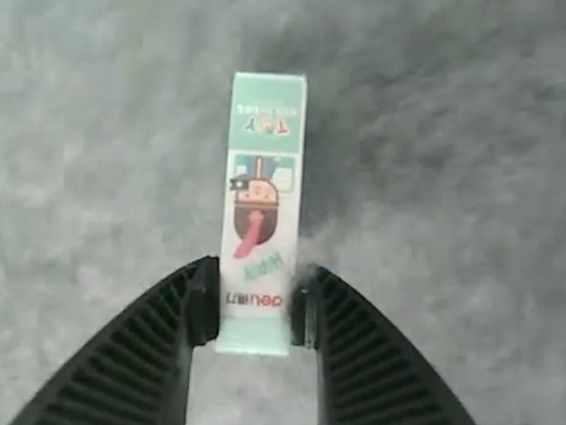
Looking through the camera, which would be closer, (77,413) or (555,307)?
(77,413)

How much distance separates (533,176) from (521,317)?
39 millimetres

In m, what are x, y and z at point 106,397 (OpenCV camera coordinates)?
(-0.027, 0.028, 0.086)

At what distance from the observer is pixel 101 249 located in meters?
0.150

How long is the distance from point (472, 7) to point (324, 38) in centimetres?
3.5

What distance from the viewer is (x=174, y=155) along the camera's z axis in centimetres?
14.1

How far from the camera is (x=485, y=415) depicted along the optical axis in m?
0.161

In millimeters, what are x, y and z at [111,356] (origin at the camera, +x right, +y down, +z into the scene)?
(-29, 24, 95)

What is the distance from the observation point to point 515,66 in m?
0.130

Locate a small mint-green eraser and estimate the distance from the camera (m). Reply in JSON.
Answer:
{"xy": [263, 202], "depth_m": 0.116}

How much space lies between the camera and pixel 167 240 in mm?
149

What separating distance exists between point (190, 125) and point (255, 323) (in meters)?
0.053

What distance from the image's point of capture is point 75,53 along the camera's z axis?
0.441 feet

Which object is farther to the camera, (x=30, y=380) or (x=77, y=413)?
(x=30, y=380)

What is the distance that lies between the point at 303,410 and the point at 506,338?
61 millimetres

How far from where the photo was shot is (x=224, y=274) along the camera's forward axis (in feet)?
0.388

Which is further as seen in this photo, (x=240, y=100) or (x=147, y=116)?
(x=147, y=116)

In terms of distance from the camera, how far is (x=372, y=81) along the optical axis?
13.3cm
